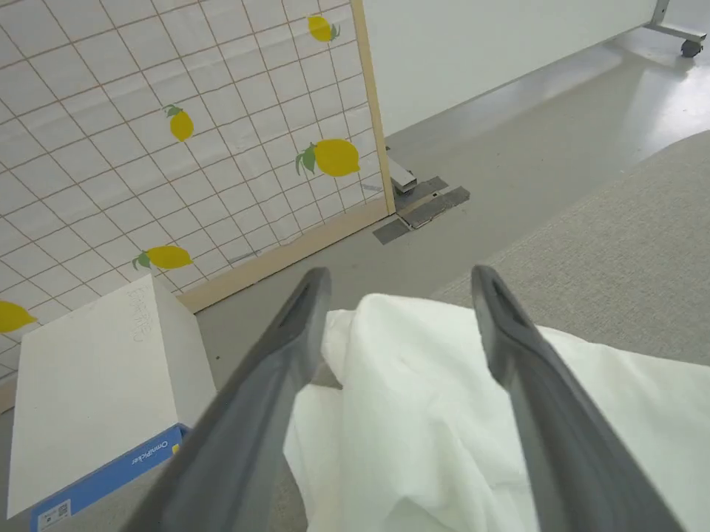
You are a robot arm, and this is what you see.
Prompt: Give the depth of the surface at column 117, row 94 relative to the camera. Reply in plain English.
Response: The distance between the camera and the surface at column 117, row 94 comes out to 46.6cm.

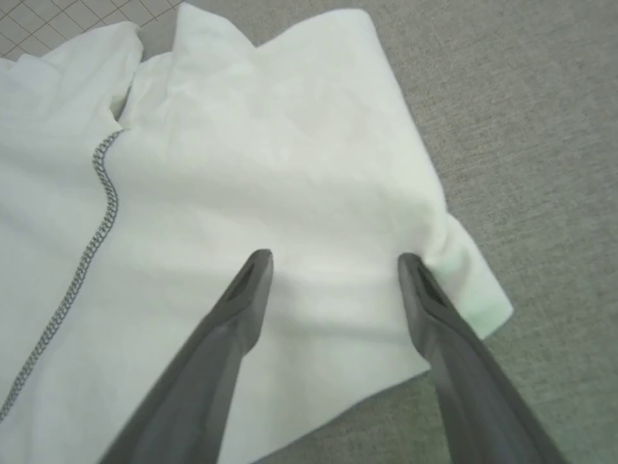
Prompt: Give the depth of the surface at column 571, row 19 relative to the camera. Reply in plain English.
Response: The distance between the camera and the surface at column 571, row 19 comes out to 12.0cm.

